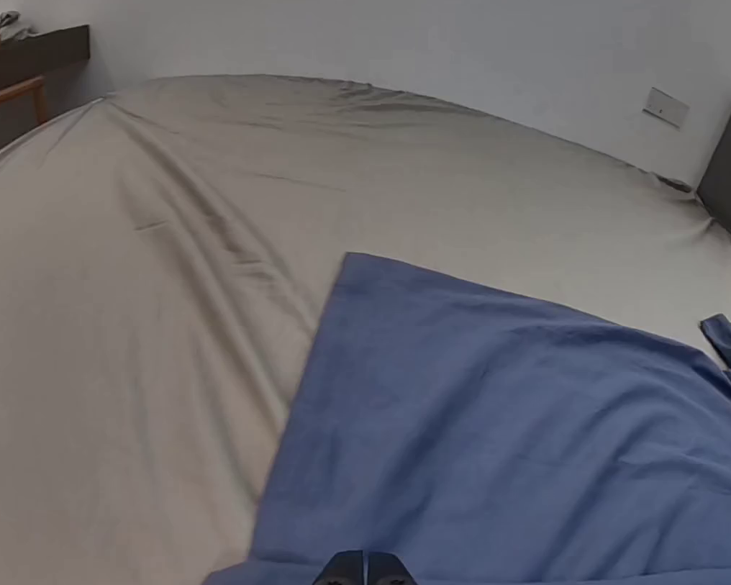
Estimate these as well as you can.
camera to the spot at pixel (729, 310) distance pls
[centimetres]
50 centimetres
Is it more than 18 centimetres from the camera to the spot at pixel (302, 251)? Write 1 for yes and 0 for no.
1
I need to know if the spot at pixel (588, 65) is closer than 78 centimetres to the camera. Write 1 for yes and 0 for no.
0
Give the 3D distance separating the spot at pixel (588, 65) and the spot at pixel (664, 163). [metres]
0.46 metres
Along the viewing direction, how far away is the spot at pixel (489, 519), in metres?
0.19 metres
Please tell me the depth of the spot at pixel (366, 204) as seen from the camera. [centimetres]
49 centimetres
